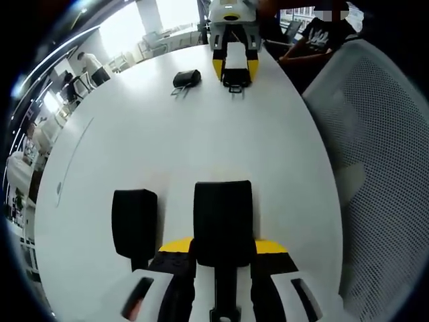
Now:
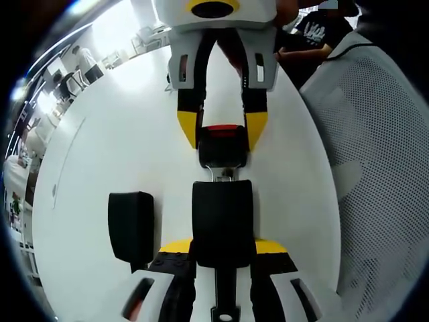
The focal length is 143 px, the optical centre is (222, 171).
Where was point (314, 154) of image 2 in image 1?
[316, 156]
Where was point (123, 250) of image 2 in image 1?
[125, 246]
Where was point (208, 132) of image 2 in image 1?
moved
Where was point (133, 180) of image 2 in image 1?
[138, 180]
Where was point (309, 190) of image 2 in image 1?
[310, 192]
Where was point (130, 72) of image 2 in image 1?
[137, 76]
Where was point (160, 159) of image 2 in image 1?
[165, 160]
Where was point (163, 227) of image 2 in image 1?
[166, 226]
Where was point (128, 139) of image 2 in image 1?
[134, 141]
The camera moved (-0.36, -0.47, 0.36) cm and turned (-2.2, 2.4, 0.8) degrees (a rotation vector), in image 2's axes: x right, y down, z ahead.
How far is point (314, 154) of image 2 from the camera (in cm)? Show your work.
In image 1: (316, 156)
Lens distortion: too large to triangulate
Depth by eye: about 15.0 cm
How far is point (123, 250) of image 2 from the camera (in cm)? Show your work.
In image 1: (125, 246)
Lens distortion: too large to triangulate
Depth by eye: about 9.9 cm
